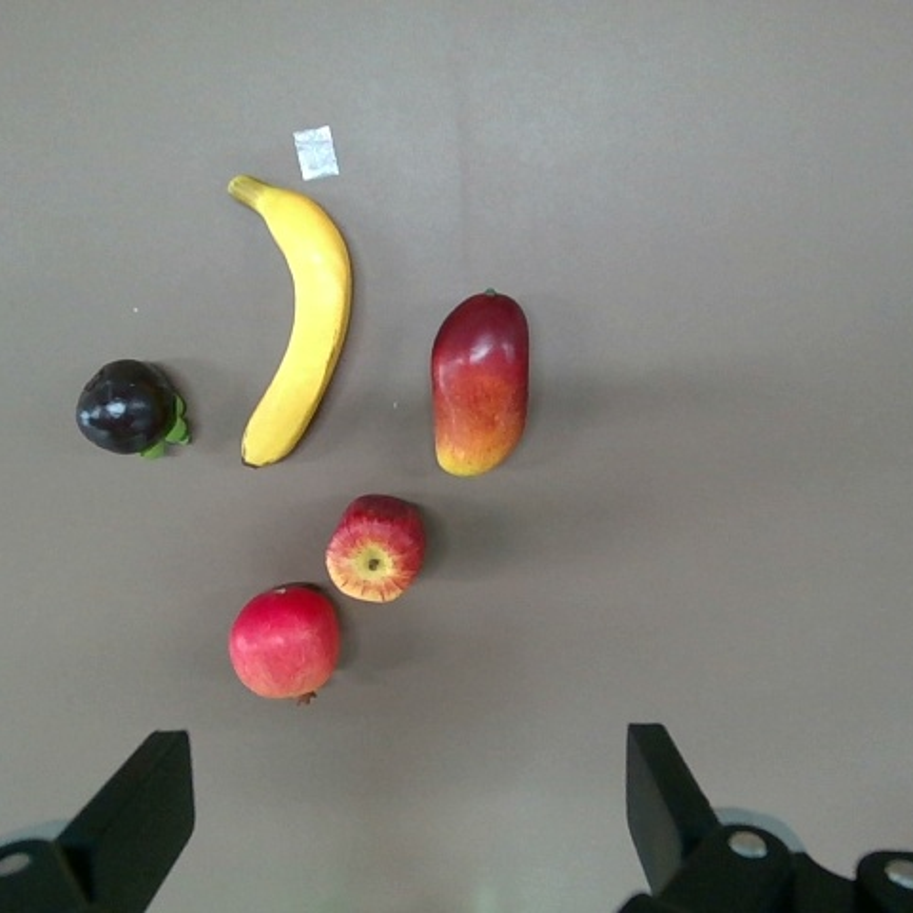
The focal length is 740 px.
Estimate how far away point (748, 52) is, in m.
0.452
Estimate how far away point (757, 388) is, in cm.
51.3
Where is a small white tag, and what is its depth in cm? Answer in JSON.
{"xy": [316, 153], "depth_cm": 47.4}
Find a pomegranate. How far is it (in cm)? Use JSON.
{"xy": [284, 645], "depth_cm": 50.9}
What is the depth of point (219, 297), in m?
0.504
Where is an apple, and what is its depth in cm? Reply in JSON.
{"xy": [375, 550], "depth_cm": 49.2}
